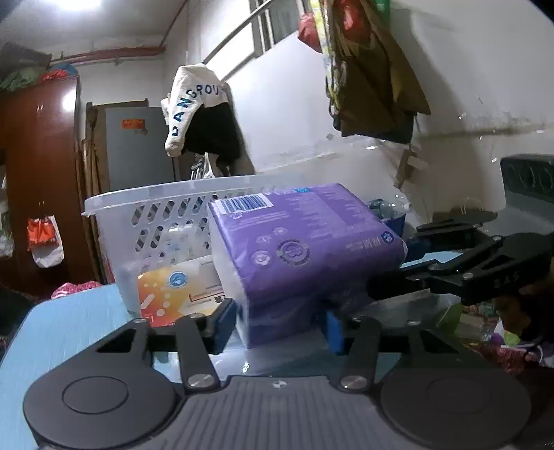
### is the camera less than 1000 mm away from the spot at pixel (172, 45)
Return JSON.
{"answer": false}

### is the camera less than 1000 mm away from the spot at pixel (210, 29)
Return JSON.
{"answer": false}

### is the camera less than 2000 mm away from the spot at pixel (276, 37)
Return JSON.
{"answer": true}

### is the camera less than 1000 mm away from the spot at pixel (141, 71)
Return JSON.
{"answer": false}

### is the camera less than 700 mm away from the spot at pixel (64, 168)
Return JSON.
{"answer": false}

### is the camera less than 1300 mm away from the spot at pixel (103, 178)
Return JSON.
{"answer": false}

